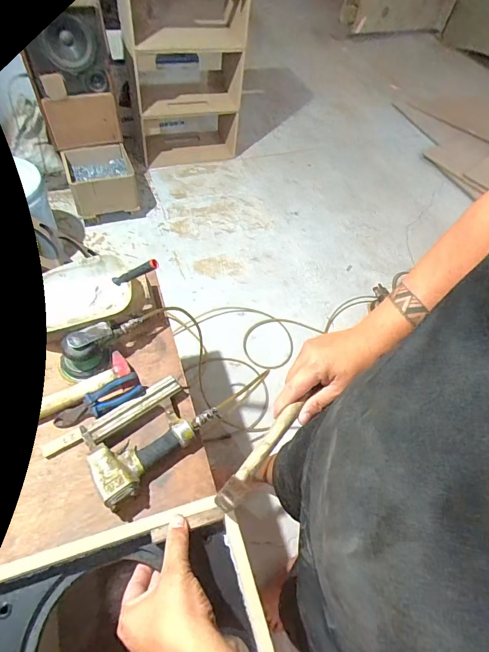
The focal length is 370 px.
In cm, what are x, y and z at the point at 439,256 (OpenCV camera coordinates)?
(21.4, -7.6, 40.5)

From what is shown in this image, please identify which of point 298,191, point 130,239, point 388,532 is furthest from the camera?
point 298,191

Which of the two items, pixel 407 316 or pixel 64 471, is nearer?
pixel 407 316

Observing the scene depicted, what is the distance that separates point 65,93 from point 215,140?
3.043ft

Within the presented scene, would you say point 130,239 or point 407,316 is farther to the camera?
point 130,239

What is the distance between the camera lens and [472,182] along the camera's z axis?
218.0 centimetres

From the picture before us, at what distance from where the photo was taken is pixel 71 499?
657 millimetres

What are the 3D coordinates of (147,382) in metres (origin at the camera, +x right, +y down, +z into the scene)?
(-0.211, 0.123, 0.799)

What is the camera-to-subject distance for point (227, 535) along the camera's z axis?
0.42 meters

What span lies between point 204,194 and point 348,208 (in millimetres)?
767

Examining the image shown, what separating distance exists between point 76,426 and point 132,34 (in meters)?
1.95

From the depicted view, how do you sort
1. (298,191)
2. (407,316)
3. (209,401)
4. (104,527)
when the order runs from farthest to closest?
(298,191), (209,401), (104,527), (407,316)

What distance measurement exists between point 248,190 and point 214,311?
85.3 centimetres

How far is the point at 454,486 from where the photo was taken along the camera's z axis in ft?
0.63

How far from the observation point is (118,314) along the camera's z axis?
2.671 ft

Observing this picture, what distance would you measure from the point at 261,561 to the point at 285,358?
673 millimetres

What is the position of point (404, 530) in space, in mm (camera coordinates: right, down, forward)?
(87, 111, 200)

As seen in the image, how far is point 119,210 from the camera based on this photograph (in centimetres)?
166.0

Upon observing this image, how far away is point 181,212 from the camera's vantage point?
1816 mm

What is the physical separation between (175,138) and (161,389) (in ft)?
6.00

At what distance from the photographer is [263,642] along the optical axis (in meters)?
0.36

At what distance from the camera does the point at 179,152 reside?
1952 millimetres

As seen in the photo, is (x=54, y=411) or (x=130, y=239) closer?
(x=54, y=411)
